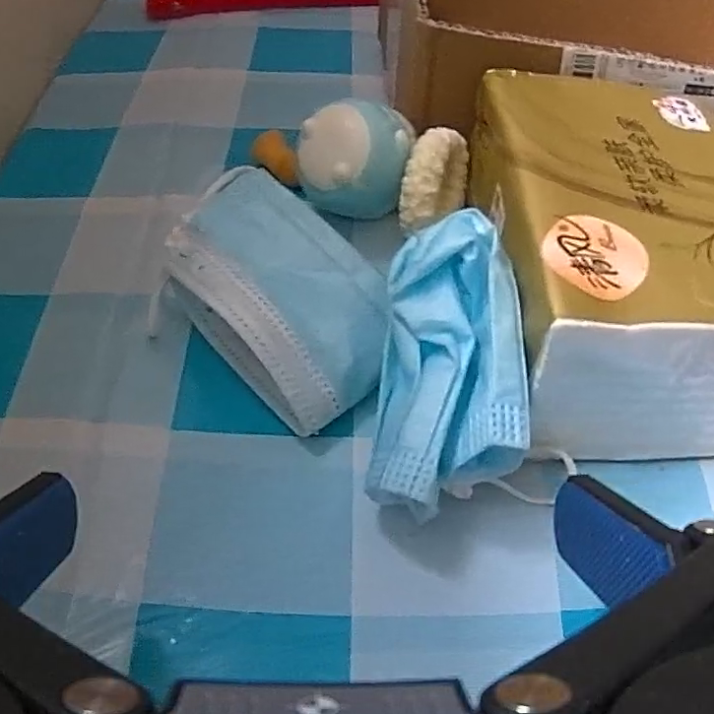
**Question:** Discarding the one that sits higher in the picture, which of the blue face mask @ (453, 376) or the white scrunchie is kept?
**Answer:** The blue face mask.

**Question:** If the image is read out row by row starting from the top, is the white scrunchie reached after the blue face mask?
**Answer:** No.

